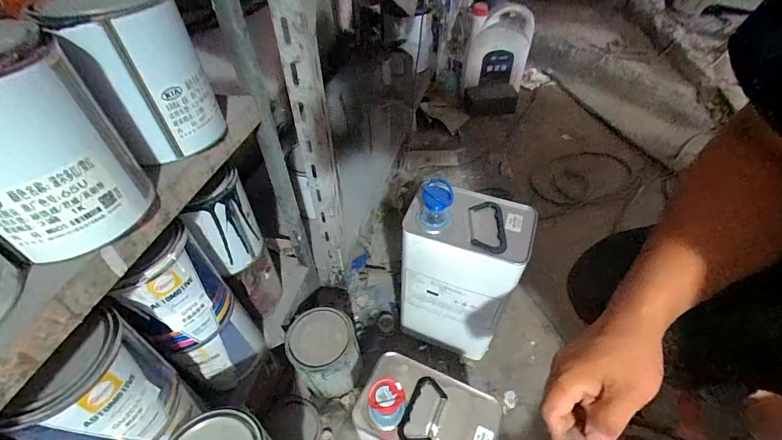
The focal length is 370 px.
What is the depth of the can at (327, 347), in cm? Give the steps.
Endpoints: (321, 307), (321, 398)
True span ≈ 15.0 cm
Span in pixels = 398 − 307 = 91 px
Distance from the camera = focal length × true span / span in pixels = 370 × 15.0 / 91 = 61.0 cm
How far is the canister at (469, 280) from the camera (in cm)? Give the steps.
Endpoints: (484, 194), (422, 340)
True span ≈ 24.7 cm
Span in pixels = √((484 − 422)² + (340 − 194)²) = 159 px
Distance from the camera = focal length × true span / span in pixels = 370 × 24.7 / 159 = 57.5 cm
